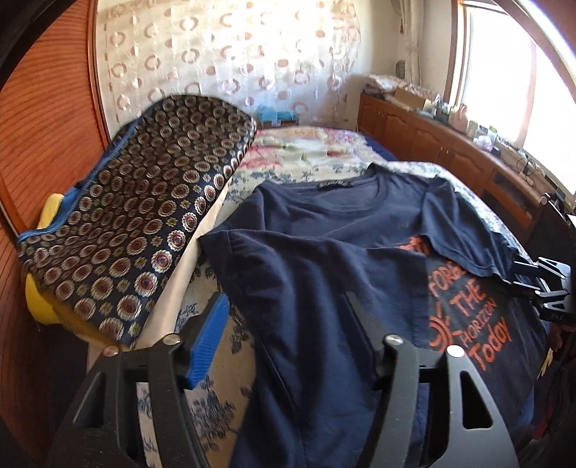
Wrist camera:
Input: which is nearer, the surface at (421,338) or the surface at (113,122)
Output: In the depth comparison of the surface at (421,338) and the surface at (113,122), the closer one is the surface at (421,338).
Input: which is nearer, the surface at (191,227) or the surface at (255,241)
Output: In the depth comparison of the surface at (191,227) and the surface at (255,241), the closer one is the surface at (191,227).
Input: which is nearer, the surface at (401,91) or the surface at (255,257)
Output: In the depth comparison of the surface at (401,91) and the surface at (255,257), the closer one is the surface at (255,257).
Input: Please tell me the depth of the navy T-shirt @ (324,274) as seen from the camera. Measure in millimetres.
Output: The range from the camera to the navy T-shirt @ (324,274) is 187mm.
Input: If I'm looking through this camera, how far away is the surface at (454,341), in millimetres?
Output: The surface at (454,341) appears at a camera distance of 150mm.
